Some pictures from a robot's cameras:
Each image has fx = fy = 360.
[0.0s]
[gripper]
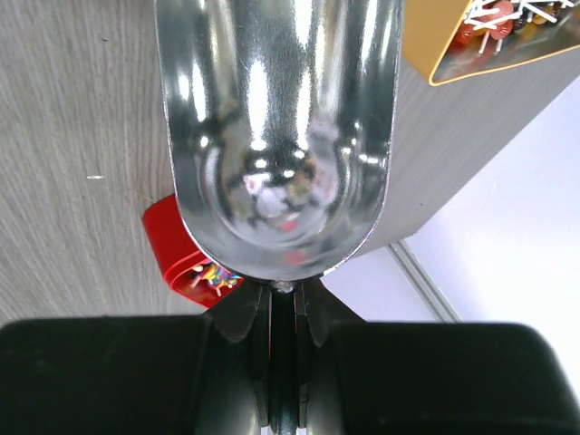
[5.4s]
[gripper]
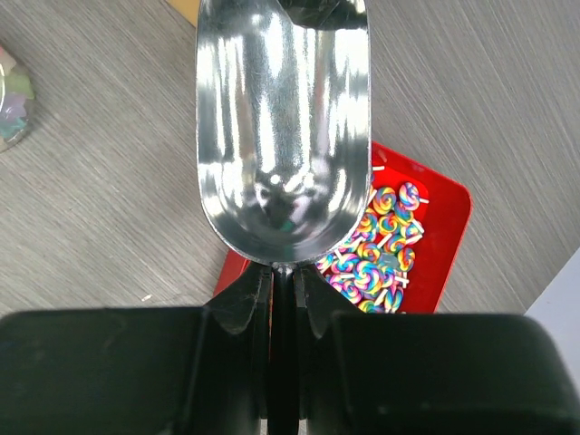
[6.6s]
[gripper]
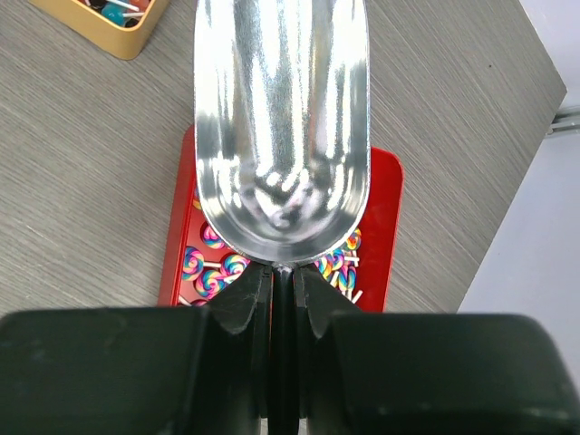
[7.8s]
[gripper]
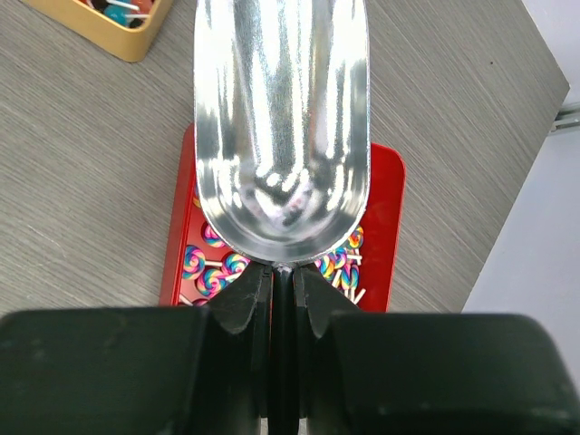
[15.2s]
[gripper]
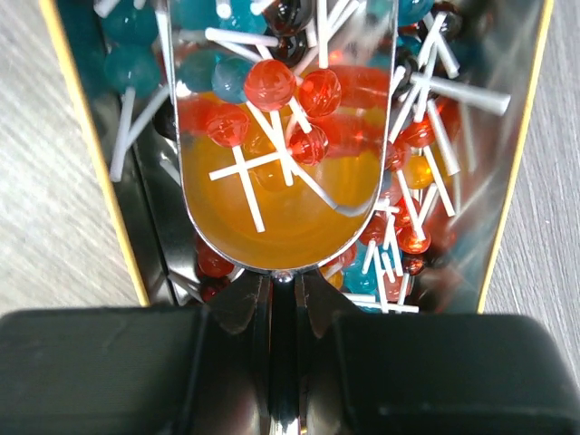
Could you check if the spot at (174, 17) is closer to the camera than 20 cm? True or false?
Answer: true
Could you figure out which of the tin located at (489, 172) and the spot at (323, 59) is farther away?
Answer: The tin located at (489, 172) is further.
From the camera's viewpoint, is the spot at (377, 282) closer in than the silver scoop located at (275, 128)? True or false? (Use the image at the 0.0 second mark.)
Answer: false
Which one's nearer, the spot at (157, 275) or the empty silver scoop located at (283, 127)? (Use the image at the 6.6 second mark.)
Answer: The empty silver scoop located at (283, 127) is in front.
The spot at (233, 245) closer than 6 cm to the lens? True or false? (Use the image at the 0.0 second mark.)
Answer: false
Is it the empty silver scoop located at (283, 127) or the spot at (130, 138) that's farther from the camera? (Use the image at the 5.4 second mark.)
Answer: The spot at (130, 138) is farther.
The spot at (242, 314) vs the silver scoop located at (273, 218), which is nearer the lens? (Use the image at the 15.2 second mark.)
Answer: The spot at (242, 314) is closest.
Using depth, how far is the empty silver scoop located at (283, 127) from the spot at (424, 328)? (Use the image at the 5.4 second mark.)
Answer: Roughly 10.6 cm in a straight line.
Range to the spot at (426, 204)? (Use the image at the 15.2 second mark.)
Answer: It's 15.1 cm away.
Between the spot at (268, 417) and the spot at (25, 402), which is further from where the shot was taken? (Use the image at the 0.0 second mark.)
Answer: The spot at (268, 417) is further.
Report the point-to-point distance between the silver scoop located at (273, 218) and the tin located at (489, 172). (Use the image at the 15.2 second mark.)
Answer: They're about 8.0 cm apart.
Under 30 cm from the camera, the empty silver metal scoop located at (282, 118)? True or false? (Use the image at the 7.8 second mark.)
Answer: true
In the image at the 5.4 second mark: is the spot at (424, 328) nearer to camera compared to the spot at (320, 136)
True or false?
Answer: true
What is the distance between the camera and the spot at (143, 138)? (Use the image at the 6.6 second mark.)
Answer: Approximately 27.2 cm.
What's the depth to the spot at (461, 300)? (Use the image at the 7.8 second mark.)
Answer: 43.8 cm or so.
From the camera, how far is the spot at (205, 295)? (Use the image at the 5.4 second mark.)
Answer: Roughly 30.2 cm from the viewpoint.
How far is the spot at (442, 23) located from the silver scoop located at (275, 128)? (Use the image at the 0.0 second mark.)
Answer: I'd say 14.3 cm.
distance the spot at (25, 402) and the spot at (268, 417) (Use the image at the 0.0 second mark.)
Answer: I get 7.2 cm.
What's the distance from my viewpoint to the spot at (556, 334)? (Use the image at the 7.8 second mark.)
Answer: Maybe 38.9 cm.
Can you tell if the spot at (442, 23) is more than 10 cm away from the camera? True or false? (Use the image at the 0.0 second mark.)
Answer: true
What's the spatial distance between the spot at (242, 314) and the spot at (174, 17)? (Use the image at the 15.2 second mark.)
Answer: About 7.9 cm.
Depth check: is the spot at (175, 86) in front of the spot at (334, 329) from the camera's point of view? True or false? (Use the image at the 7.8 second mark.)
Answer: false
